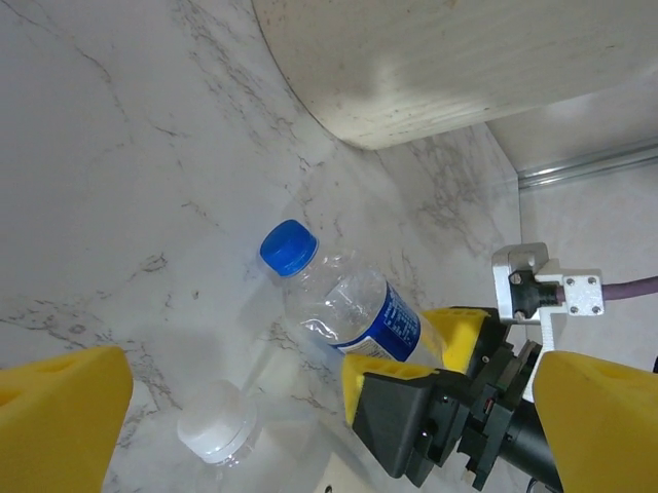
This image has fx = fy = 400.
<question>If you spun the picture half a turn, which of the white cap at column 218, row 421 or the blue cap at column 289, row 247 would sit higher in the frame?</question>
<answer>The white cap</answer>
<question>Which side of the white cap at column 218, row 421 would you tap to send it away from the middle of the picture, right or left?</question>
<answer>Right</answer>
